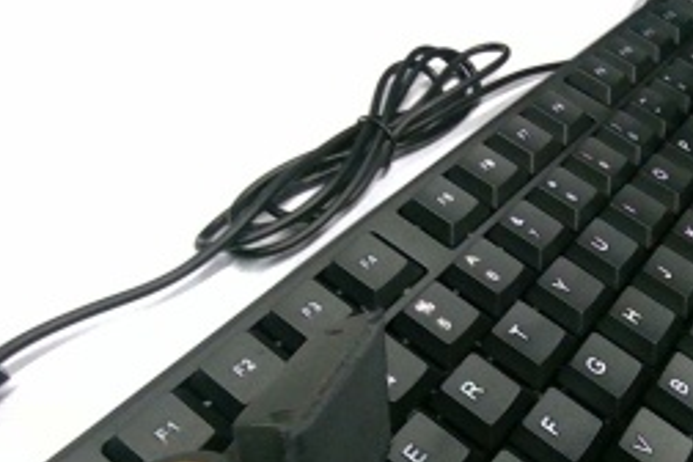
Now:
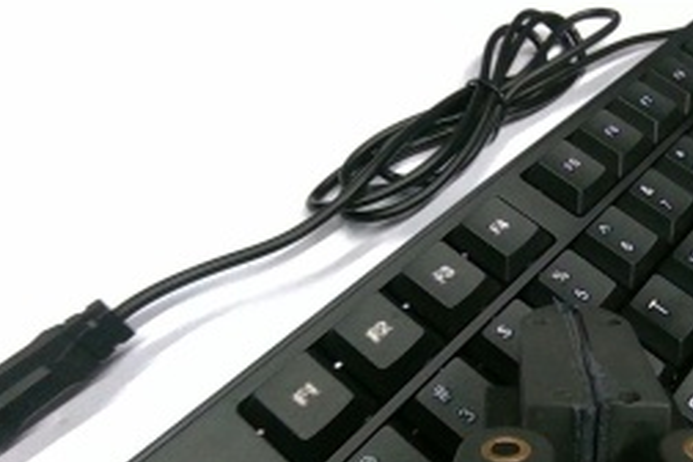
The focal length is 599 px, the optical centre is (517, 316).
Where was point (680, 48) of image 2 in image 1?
[564, 81]
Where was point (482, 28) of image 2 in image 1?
[381, 64]
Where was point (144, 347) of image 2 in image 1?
[21, 391]
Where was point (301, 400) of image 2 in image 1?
[162, 438]
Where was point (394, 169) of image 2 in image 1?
[282, 206]
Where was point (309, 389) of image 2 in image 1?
[170, 427]
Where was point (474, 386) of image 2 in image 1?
hidden
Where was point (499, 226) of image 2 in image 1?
[369, 262]
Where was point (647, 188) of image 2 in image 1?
[517, 219]
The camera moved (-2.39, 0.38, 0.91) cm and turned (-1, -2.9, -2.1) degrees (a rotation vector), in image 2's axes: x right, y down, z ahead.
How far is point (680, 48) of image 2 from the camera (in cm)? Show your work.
Match in image 1: (564, 81)
Lens distortion: small
Without the rotation = (564, 81) rotated by (1, 2.9, 2.1) degrees = (604, 70)
Parallax in x = 604 - 680 = -76 px
Pixels from centre = 604 - 517 = 87 px
Depth = (focal length · move right - pixels from centre · move ahead) / parallax = (599 · (-2.39) - 87 · 0.91) / (-76) = (-1431.61 - 79.17) / (-76) = -1510.78 / (-76) = 19.9 cm
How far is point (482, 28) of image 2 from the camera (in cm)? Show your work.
Match in image 1: (381, 64)
Lens distortion: small
Without the rotation = (381, 64) rotated by (1, 2.9, 2.1) degrees = (421, 50)
Parallax in x = 421 - 482 = -61 px
Pixels from centre = 421 - 517 = -96 px
Depth = (focal length · move right - pixels from centre · move ahead) / parallax = (599 · (-2.39) - (-96) · 0.91) / (-61) = (-1431.61 - (-87.36)) / (-61) = -1344.25 / (-61) = 22.0 cm
